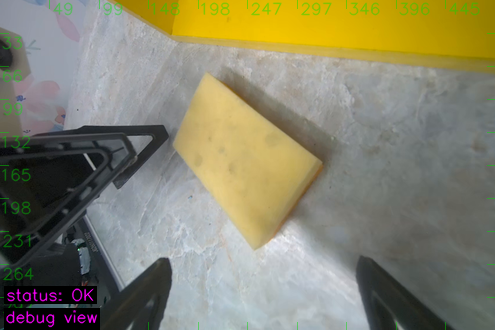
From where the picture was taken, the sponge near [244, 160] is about 14 centimeters away.
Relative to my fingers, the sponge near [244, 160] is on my left.
